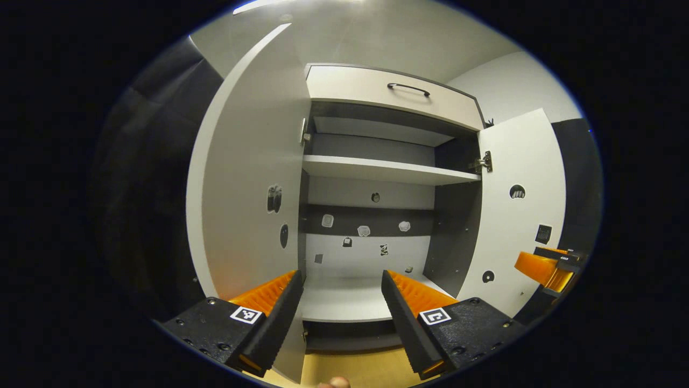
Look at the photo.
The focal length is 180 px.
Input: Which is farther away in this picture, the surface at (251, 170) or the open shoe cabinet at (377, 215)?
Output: the open shoe cabinet at (377, 215)
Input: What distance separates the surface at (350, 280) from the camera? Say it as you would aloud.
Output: twenty-three inches
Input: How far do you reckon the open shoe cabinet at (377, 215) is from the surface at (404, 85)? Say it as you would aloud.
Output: nineteen inches
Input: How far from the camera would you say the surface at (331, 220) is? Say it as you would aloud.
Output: twenty-four inches
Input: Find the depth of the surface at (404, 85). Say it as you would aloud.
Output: thirteen inches
